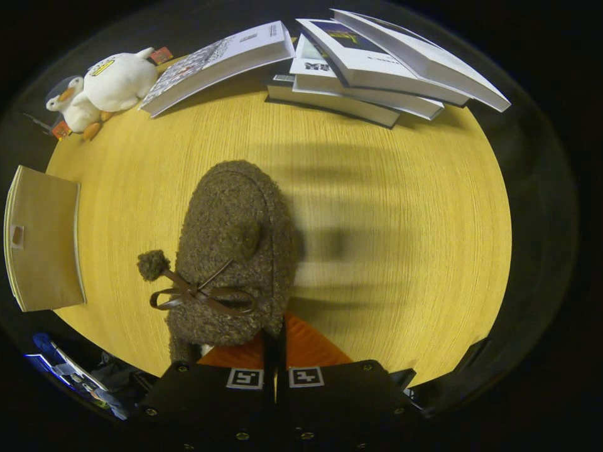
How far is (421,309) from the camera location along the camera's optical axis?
0.625 feet

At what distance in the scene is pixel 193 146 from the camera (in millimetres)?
216

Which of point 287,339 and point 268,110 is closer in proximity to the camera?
point 287,339

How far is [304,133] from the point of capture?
214 millimetres

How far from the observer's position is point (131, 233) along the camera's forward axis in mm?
208

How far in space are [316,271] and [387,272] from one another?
0.076 m

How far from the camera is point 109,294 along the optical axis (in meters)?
0.200

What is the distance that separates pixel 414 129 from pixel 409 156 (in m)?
0.053

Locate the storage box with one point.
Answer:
(43, 242)

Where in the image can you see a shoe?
(235, 251)

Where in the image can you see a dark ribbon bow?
(201,295)

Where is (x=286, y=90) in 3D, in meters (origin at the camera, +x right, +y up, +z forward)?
(-0.011, 0.181, 0.189)

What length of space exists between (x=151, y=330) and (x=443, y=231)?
404 mm

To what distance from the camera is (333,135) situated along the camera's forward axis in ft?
0.697

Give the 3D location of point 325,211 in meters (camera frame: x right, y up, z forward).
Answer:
(0.024, 0.017, 0.204)

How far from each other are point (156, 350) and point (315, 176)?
35.1cm

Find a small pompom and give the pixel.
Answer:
(153, 265)

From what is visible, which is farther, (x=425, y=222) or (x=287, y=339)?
(x=425, y=222)

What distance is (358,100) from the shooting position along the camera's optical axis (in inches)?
6.94

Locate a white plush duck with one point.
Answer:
(109, 85)

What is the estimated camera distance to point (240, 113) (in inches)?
8.63

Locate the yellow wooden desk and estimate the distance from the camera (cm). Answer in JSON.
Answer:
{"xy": [401, 207], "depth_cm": 20.2}
